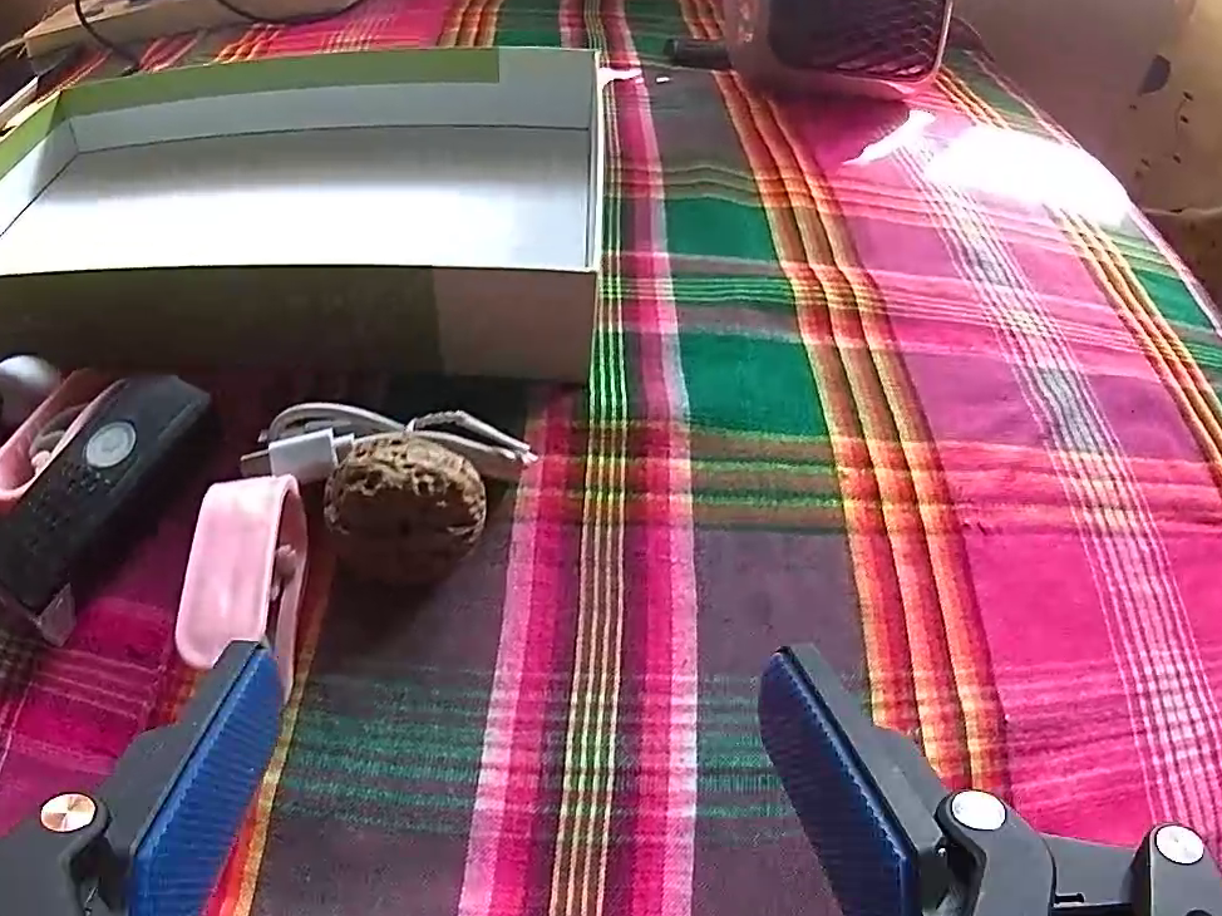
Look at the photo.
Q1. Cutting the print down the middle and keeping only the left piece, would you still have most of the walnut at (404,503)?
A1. yes

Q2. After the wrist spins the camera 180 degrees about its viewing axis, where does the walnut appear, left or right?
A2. right

